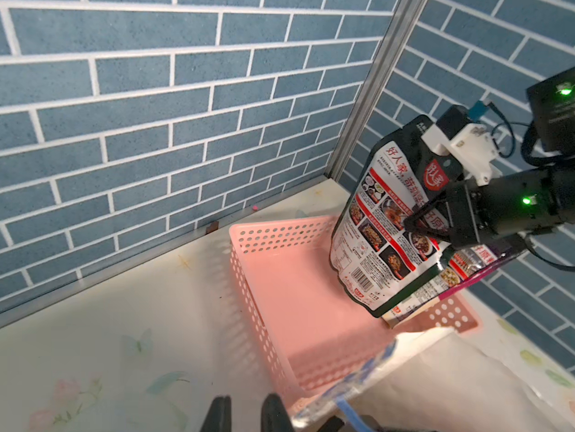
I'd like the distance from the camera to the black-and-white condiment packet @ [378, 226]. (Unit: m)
0.45 m

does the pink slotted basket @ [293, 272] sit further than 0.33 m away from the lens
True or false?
true

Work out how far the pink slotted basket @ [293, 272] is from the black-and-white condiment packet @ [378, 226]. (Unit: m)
0.18 m

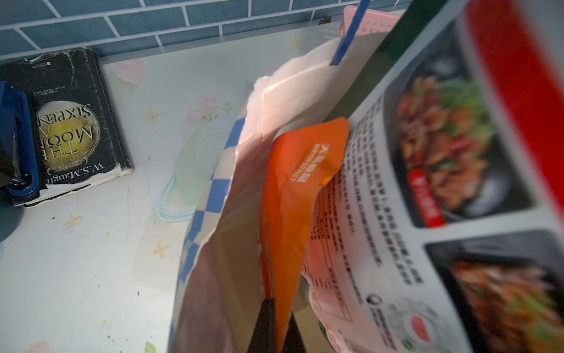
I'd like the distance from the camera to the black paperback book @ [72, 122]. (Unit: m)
0.30 m

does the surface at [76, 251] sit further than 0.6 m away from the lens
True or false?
false

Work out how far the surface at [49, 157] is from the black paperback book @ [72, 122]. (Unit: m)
0.06 m

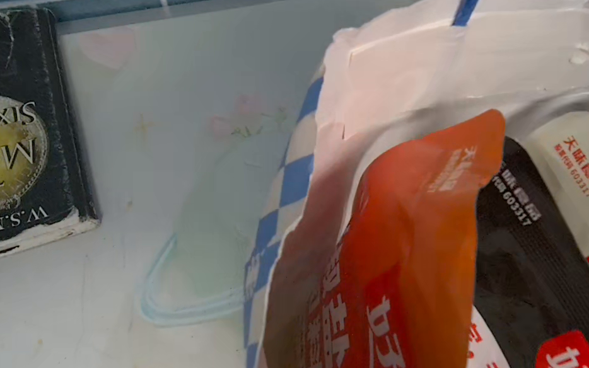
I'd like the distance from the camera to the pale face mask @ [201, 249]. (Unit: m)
0.37 m

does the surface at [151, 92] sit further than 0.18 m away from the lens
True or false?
true

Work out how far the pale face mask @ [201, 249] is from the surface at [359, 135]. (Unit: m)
0.26 m

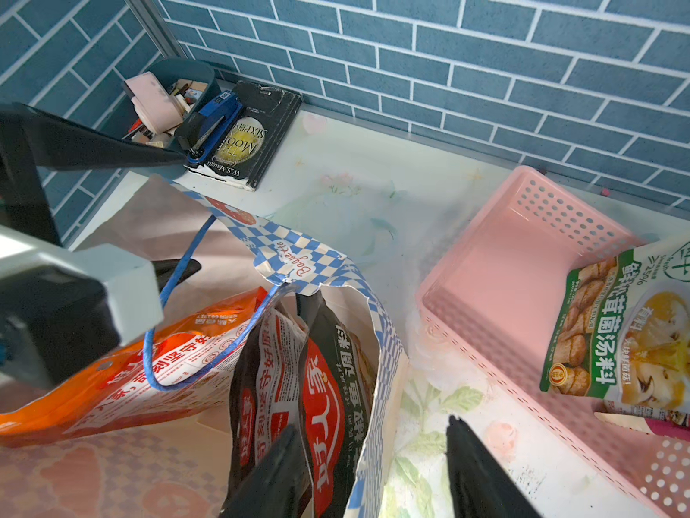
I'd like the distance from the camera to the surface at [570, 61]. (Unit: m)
0.36 m

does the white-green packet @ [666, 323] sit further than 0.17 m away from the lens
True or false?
true

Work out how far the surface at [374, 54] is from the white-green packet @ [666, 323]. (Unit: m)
0.51 m

